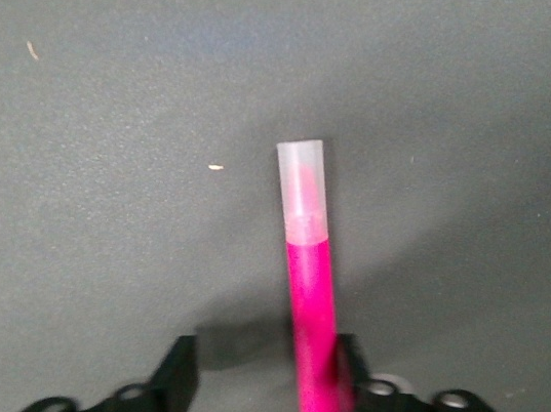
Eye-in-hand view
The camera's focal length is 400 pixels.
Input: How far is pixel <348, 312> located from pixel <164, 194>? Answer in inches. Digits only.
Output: 3.4
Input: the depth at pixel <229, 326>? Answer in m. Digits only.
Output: 0.161
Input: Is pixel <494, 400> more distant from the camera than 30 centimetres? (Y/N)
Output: N
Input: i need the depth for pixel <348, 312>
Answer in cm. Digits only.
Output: 15.7
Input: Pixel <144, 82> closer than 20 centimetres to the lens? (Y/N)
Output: Y
